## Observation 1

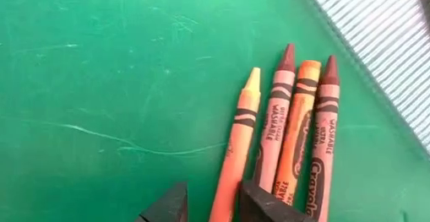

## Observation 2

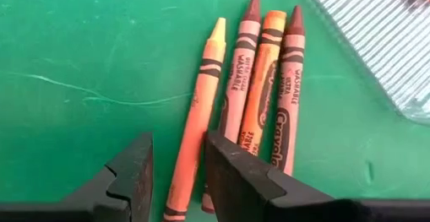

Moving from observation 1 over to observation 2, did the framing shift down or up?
Down.
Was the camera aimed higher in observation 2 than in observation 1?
No.
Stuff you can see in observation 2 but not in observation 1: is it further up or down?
Down.
